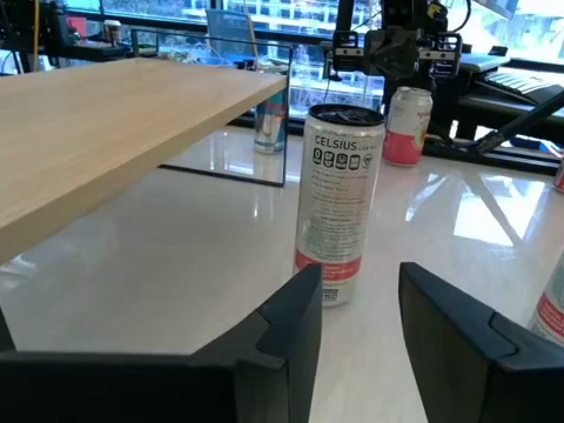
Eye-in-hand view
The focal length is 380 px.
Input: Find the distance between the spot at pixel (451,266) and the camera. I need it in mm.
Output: About 384mm.
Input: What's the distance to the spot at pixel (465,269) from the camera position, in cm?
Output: That's 38.1cm.
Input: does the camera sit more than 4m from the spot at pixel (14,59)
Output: No.
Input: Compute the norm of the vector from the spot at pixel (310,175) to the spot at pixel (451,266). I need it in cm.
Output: I'd say 21.1cm.
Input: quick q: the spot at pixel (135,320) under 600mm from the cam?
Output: Yes.
